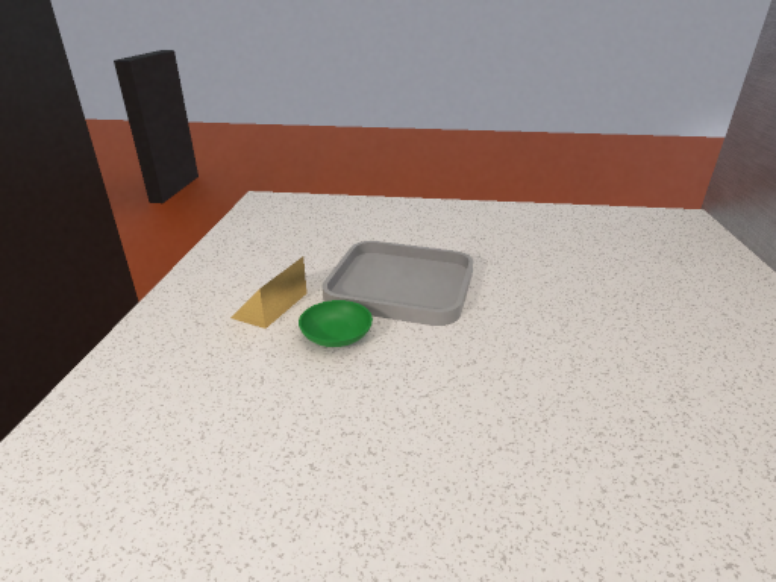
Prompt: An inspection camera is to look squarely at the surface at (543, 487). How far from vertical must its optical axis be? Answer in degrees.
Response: 0

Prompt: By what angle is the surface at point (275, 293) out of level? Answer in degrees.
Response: 90

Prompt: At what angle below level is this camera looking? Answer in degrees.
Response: 31

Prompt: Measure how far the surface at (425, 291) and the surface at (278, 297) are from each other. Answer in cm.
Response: 20.3

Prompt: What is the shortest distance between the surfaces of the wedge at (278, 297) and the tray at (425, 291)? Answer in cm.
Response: 2.5

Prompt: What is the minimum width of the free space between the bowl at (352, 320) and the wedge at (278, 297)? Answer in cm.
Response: 4.3

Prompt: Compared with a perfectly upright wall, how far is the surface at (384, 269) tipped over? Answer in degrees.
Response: 90

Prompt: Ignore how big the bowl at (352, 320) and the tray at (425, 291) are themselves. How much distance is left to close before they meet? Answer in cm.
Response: 0.8

